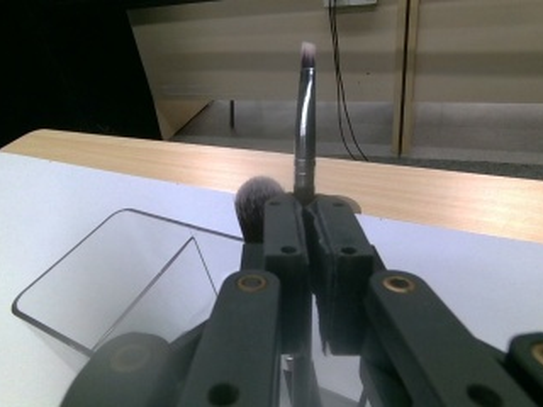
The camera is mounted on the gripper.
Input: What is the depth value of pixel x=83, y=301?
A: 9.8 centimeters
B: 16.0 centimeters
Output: B
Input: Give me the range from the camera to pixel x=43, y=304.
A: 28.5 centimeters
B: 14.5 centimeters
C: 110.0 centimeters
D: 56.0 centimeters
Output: B
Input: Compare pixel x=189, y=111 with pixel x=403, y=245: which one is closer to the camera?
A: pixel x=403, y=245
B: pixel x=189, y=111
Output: A
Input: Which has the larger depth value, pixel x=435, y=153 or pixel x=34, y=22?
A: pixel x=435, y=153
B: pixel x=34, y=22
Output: A
